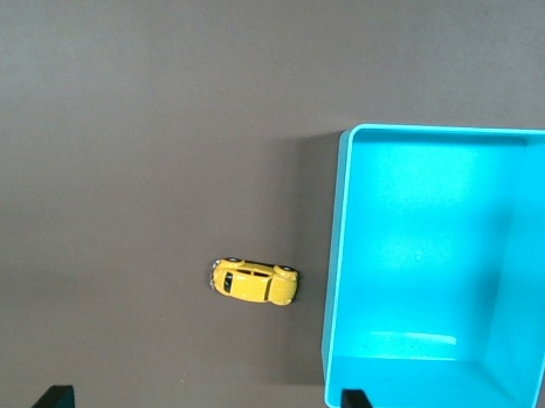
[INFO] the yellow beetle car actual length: 105 mm
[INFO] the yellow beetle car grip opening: 49 mm
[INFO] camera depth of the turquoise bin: 556 mm
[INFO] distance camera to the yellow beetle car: 549 mm
